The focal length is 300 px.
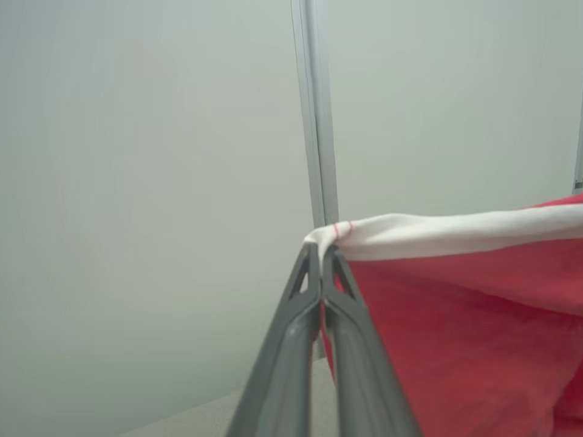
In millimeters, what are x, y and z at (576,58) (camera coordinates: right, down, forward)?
(945, -540, 875)

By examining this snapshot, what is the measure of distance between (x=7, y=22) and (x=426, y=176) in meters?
0.868

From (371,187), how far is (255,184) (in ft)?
0.944

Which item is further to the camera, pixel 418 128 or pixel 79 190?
pixel 418 128

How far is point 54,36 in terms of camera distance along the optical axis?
20.17 inches

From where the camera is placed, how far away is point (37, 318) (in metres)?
0.564

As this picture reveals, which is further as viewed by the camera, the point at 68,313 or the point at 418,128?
the point at 418,128

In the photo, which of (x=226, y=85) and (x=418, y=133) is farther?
(x=418, y=133)

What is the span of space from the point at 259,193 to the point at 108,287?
1.102 feet

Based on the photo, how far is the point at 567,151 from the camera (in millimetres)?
935

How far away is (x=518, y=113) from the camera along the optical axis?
33.03 inches

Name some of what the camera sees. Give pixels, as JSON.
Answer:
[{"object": "garment", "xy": [486, 315]}]

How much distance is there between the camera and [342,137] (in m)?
0.694

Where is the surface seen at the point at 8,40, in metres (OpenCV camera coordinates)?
(-0.435, -0.275, 0.495)

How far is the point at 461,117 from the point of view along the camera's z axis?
78.0 centimetres

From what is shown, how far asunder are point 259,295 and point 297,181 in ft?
0.898

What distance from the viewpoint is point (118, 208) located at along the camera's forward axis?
0.578 metres

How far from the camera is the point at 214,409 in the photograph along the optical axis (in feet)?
1.343
